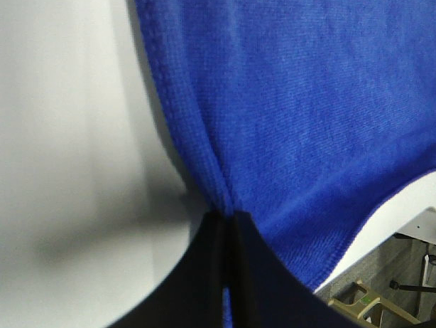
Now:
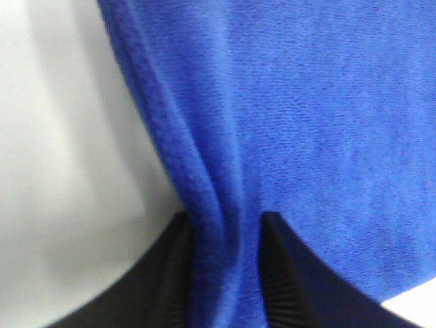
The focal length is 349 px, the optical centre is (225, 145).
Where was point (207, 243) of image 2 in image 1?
moved
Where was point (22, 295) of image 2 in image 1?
out of view
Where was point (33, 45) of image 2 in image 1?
out of view
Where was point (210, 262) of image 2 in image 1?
moved
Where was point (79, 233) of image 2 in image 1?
out of view
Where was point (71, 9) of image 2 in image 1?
out of view
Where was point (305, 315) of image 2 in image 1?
on the gripper
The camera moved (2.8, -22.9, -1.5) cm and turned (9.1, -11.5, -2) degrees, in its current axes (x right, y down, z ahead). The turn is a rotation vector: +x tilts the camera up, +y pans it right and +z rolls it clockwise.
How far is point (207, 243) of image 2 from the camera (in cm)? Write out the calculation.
In image 1: it moved, so can't triangulate
Depth by eye ≈ 11.2 cm
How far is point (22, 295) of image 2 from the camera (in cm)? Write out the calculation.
In image 1: out of view, so can't triangulate
Depth by eye ≈ 10.0 cm
